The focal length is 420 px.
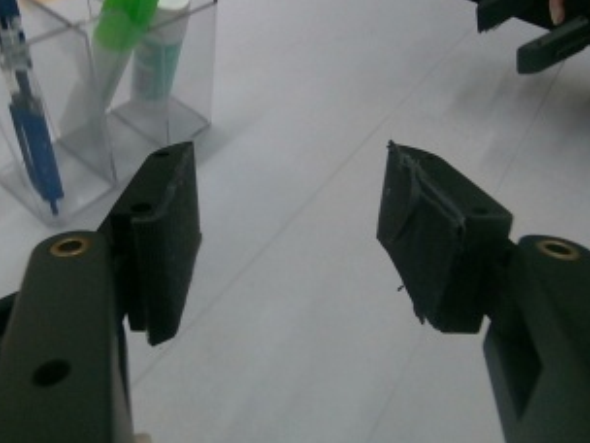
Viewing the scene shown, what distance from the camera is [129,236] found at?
0.08m

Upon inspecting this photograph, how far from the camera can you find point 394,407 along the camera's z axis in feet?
0.63

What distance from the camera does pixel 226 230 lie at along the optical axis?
23.5cm

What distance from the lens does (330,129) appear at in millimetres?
306

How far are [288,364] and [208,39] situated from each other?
0.582 feet

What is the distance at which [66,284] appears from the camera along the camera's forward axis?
6.5 cm

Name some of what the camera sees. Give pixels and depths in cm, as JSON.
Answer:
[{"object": "holder", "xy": [59, 92], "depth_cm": 16.8}]

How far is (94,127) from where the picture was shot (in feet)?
0.64

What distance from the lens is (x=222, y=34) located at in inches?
14.23

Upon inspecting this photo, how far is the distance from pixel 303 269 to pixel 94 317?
0.567 ft

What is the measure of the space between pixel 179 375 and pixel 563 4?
374 millimetres

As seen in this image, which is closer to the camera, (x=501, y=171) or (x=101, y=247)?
(x=101, y=247)

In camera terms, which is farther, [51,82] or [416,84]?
[416,84]

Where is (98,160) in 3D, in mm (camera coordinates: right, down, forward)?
(-104, -32, 213)

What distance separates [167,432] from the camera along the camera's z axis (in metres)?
0.17

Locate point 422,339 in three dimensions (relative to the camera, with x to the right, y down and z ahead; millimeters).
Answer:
(63, 59, 216)

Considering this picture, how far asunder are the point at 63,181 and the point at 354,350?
0.559 feet

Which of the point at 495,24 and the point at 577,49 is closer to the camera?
the point at 577,49
